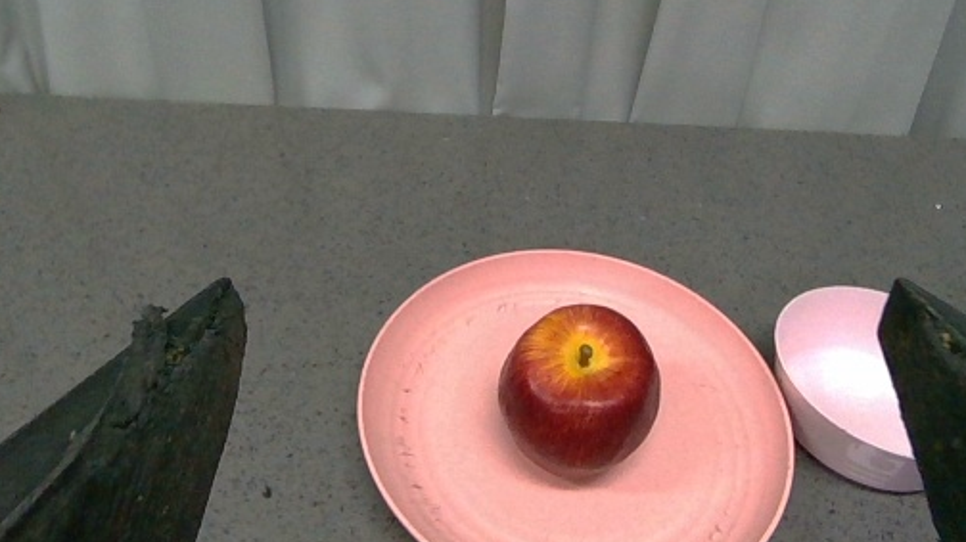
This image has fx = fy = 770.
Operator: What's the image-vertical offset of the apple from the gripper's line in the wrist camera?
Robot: down by 19.9 cm
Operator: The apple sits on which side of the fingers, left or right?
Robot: right
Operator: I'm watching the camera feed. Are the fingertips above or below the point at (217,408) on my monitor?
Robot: above
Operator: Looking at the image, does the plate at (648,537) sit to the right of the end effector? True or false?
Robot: true
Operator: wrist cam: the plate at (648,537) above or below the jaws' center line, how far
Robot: down by 27.3 cm
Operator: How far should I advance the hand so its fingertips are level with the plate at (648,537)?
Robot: 15.0 cm
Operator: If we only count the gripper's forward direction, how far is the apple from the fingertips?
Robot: 18.5 cm
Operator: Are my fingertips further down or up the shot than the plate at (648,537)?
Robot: up
